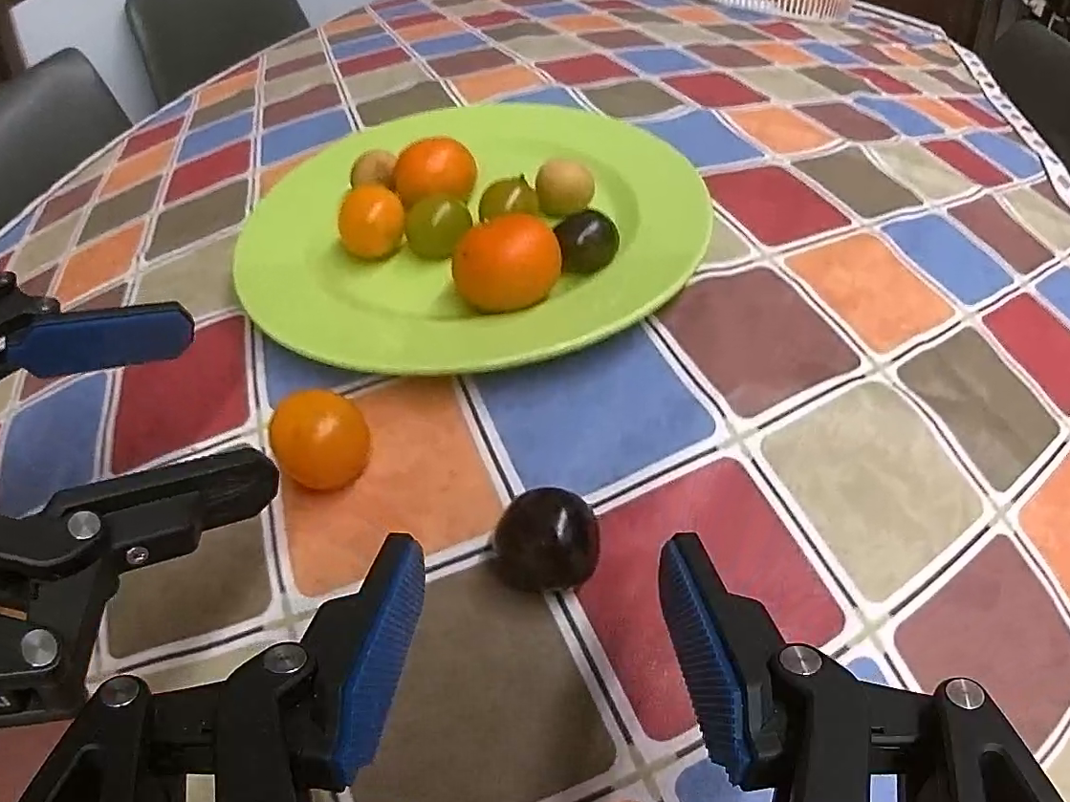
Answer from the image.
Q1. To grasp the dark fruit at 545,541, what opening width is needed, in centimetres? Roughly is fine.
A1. 3 centimeters

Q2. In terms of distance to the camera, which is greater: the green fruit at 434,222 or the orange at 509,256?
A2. The green fruit

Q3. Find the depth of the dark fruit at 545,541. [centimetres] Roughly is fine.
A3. 15 centimeters

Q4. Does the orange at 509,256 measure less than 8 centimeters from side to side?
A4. Yes

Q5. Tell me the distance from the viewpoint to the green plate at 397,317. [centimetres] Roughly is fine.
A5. 22 centimeters

